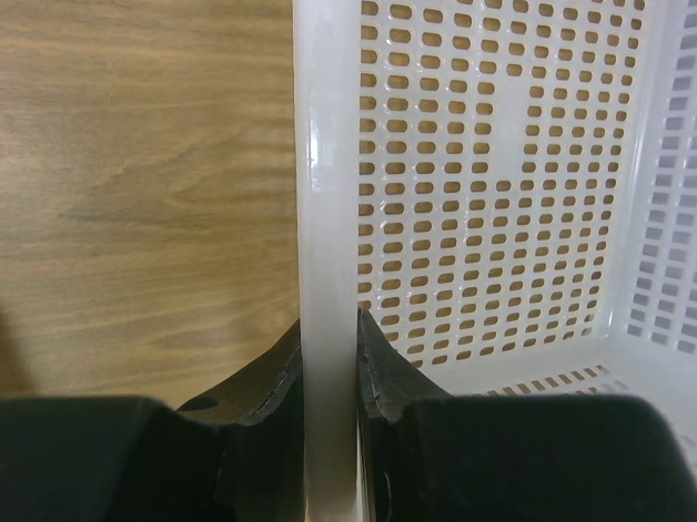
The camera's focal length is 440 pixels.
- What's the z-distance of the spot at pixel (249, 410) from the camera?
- 2.7 in.
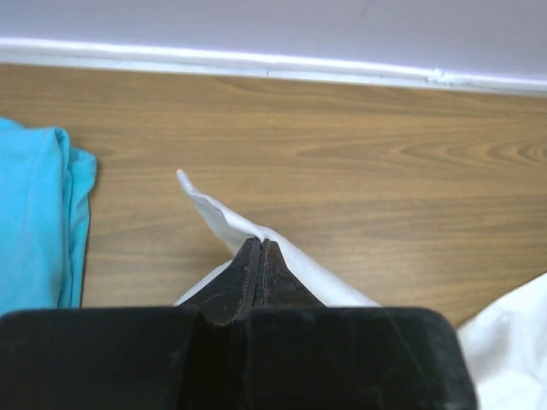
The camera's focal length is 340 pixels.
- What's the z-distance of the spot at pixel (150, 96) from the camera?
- 10.9 in.
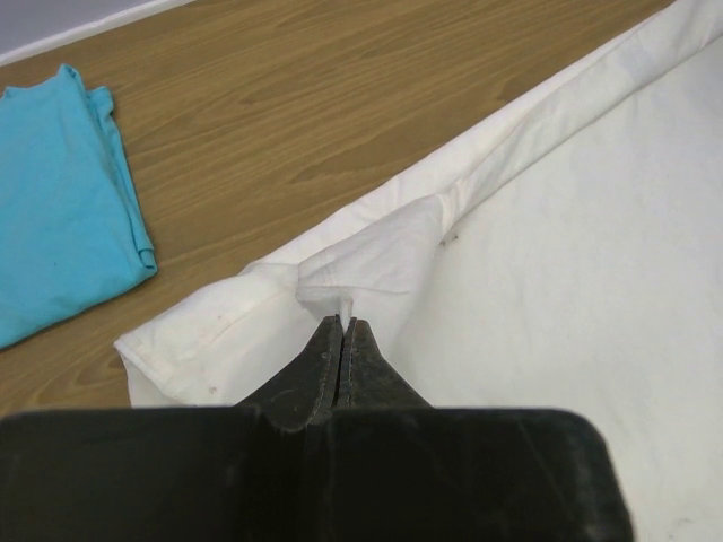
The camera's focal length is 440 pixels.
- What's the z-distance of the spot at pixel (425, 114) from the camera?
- 14.5 in.
